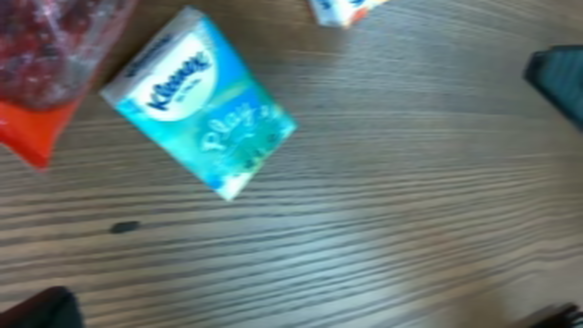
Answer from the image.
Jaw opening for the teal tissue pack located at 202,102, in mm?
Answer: 48 millimetres
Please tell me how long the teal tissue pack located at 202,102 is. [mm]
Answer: 72 millimetres
